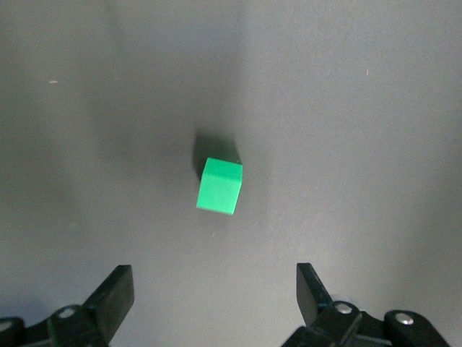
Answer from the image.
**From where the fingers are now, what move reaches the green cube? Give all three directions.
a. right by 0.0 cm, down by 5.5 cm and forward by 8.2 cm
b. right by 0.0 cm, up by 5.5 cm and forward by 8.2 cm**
b

